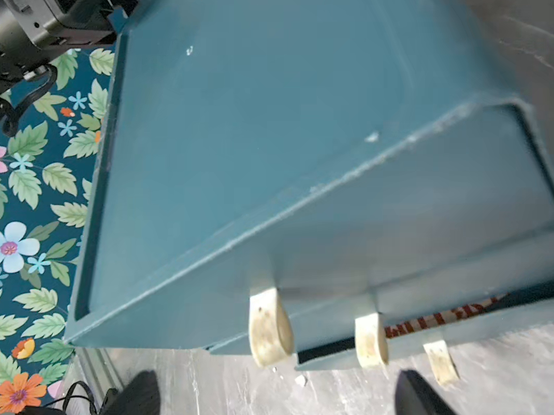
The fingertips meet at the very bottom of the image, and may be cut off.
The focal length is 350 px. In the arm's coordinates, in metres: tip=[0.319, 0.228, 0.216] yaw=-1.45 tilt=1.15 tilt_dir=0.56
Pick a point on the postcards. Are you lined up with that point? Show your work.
Postcards: pixel (448, 314)
Going straight down, the gripper lands at: (483, 398)
Error right in the image ~ 0.016 m (measured parallel to the ground, though from here the point appears left of the landing spot)
Error up in the image ~ 0.034 m
Image right, in the arm's axes = (cos(yaw), sin(yaw)) = (cos(-1.45), sin(-1.45)) = (0.121, -0.993)
Image up, in the arm's axes = (-sin(yaw), cos(yaw)) = (0.993, 0.121)
Move = error right * image right + error up * image up = 0.016 * (0.121, -0.993) + 0.034 * (0.993, 0.121) = (0.036, -0.012) m
Goal = tip + move = (0.319, 0.228) + (0.036, -0.012) = (0.355, 0.216) m
Distance to move = sqrt(0.036**2 + (-0.012)**2) = 0.038 m
Lined up (within 0.02 m)? 0.038 >= 0.02, so no
